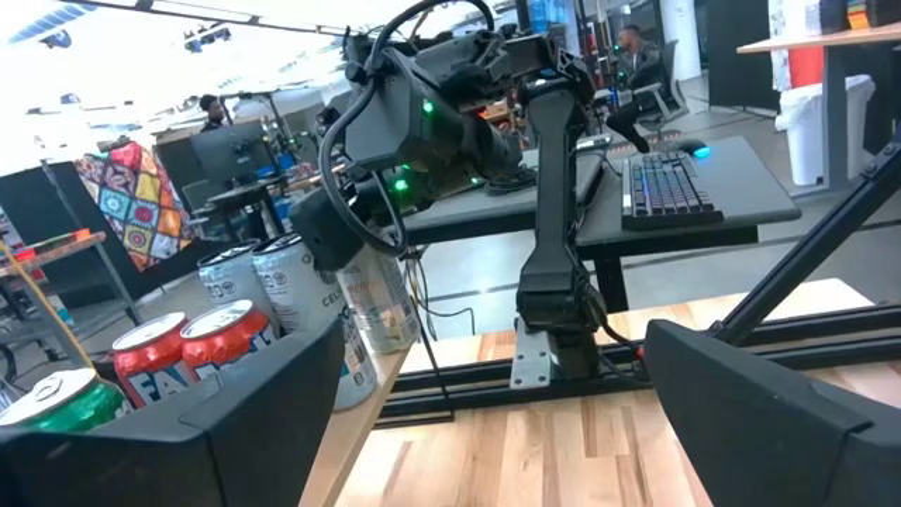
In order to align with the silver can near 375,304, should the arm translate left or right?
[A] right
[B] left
B
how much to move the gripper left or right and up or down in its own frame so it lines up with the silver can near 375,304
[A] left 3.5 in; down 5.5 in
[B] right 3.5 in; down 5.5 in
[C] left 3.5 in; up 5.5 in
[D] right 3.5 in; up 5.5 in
A
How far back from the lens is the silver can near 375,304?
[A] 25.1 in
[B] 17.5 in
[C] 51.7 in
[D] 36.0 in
B
